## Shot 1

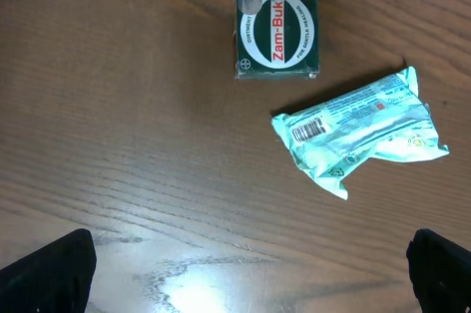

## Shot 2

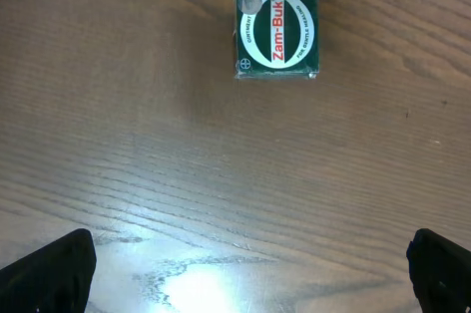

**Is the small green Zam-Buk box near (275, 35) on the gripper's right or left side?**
Easy: right.

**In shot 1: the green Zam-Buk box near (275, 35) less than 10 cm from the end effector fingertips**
no

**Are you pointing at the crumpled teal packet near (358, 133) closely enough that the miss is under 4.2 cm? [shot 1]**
no

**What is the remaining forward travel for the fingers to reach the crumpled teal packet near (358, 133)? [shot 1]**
That'd be 14.5 cm.

